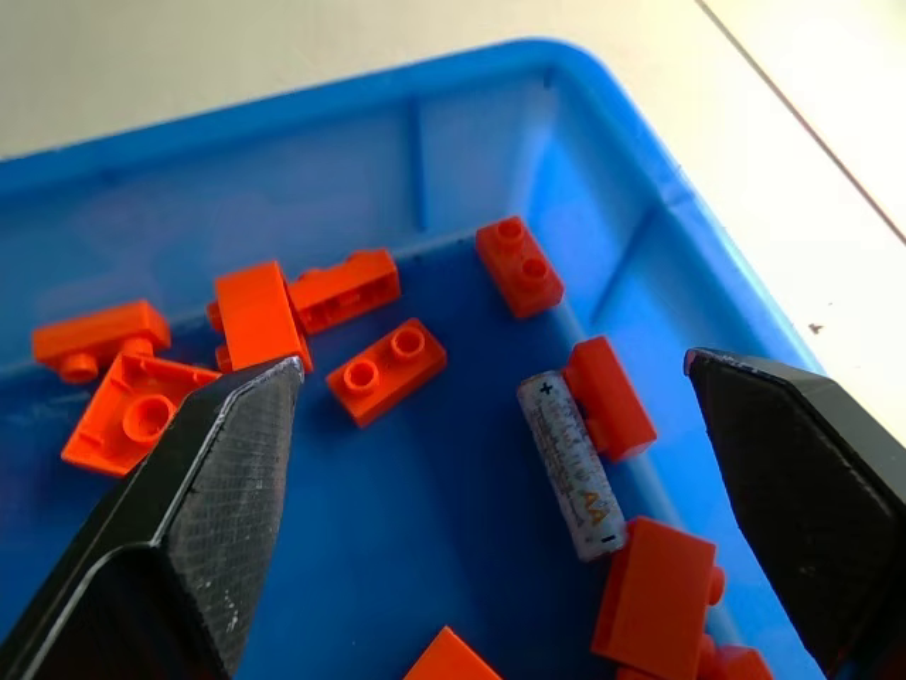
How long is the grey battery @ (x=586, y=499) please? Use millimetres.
45 millimetres
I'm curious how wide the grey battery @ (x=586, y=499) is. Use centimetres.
1.3 centimetres
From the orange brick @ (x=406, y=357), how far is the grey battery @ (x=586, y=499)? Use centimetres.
5.8 centimetres
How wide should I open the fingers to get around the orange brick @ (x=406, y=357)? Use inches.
0.7 inches
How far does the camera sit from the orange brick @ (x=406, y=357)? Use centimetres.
15.0 centimetres
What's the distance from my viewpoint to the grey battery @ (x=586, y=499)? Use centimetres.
13.2 centimetres
